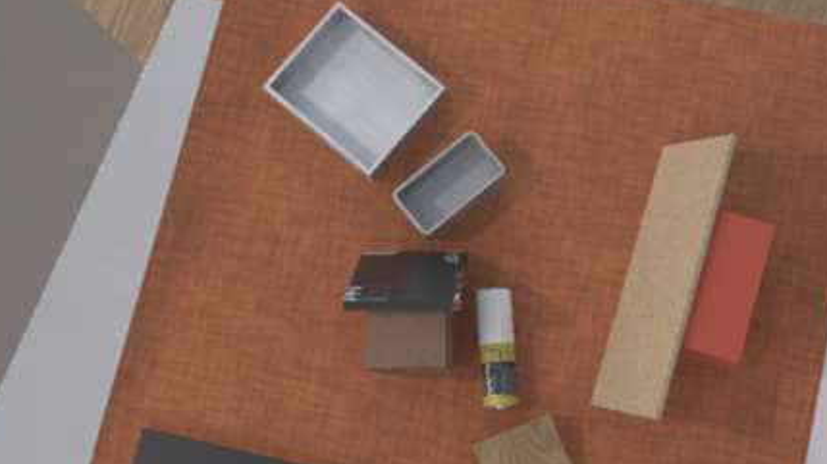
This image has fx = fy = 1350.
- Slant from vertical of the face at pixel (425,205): 90 deg
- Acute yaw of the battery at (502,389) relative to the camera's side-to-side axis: 87 deg
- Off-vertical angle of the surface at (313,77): 90 deg
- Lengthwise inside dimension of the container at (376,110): 8.5 centimetres
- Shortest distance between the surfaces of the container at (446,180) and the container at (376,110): 1.9 centimetres
